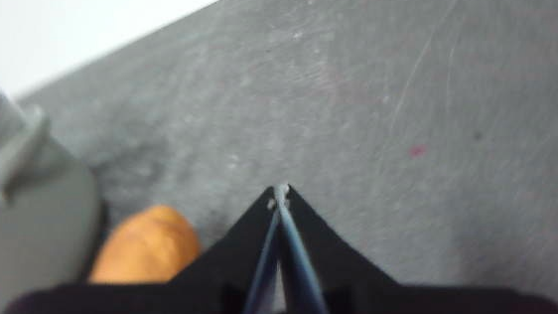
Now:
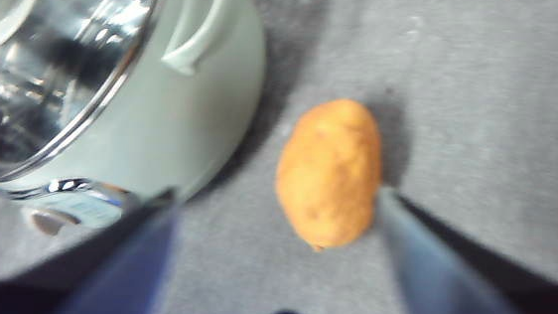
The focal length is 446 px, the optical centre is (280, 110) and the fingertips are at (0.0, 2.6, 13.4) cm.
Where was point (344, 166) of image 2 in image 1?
[151, 252]
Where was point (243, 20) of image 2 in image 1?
[72, 176]
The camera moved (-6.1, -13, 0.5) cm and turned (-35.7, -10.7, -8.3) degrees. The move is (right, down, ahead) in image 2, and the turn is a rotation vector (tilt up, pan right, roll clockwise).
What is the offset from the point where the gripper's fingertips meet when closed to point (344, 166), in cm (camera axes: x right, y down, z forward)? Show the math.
Match in image 1: (151, 252)
Lens distortion: small
With the camera's turn undone = (151, 252) rotated by (35.7, 10.7, 8.3) degrees = (241, -49)
Disparity in y = -49 - 166 = -215 px
Pixels from centre = -49 - 110 = -159 px
Depth = (focal length · move down - pixels from centre · move ahead) / disparity = (446 · (-13) - (-159) · 0.5) / (-215) = (-5798 - (-79.5)) / (-215) = -5718.5 / (-215) = 26.6 cm
Right of the camera = (x - centre x) · depth / focal length = (344 - 280) · 26.6 / 446 = 3.8 cm
Down from the camera = (y - centre y) · depth / focal length = (166 - 110) · 26.6 / 446 = 3.3 cm
Offset = (right, down, depth) - fingertips = (3.8, 3.3, 26.6) - (0.0, 2.6, 13.4) = (3.8, 0.7, 13.2) cm
Is that point where the fingertips would close? no
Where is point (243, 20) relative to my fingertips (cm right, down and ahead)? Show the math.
Match in image 1: (72, 176)
Lens distortion: small
With the camera's turn undone = (72, 176) rotated by (35.7, 10.7, 8.3) degrees = (163, -143)
Disparity in y = -143 - 20 = -163 px
Pixels from centre = -143 - 110 = -253 px
Depth = (focal length · move down - pixels from centre · move ahead) / disparity = (446 · (-13) - (-253) · 0.5) / (-163) = (-5798 - (-126.5)) / (-163) = -5671.5 / (-163) = 34.8 cm
Right of the camera = (x - centre x) · depth / focal length = (243 - 280) · 34.8 / 446 = -2.9 cm
Down from the camera = (y - centre y) · depth / focal length = (20 - 110) · 34.8 / 446 = -7.0 cm
Offset = (right, down, depth) - fingertips = (-2.9, -7.0, 34.8) - (0.0, 2.6, 13.4) = (-2.9, -9.6, 21.4) cm
Is that point where the fingertips would close? no
